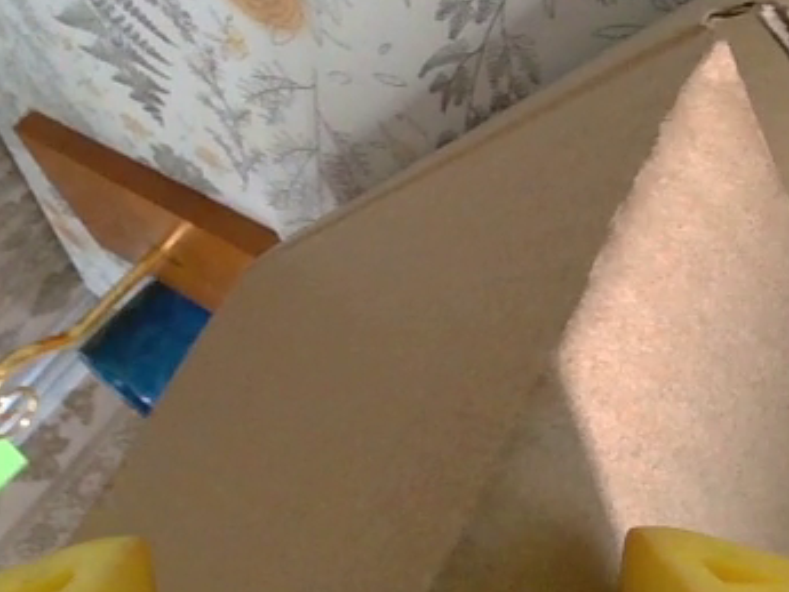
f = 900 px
Input: Could the gripper sweep through the whole left half of the photo and hit the part of the cardboard @ (x=627, y=309)?
Output: no
Input: Suppose a toy car drives from the cardboard @ (x=627, y=309) straight to the photo's left side. Does it have to cross the middle of the photo?
Output: yes
Input: In a 180-degree rotated copy of this photo, is the gripper to the right of the wooden block @ (x=129, y=206)?
Output: no
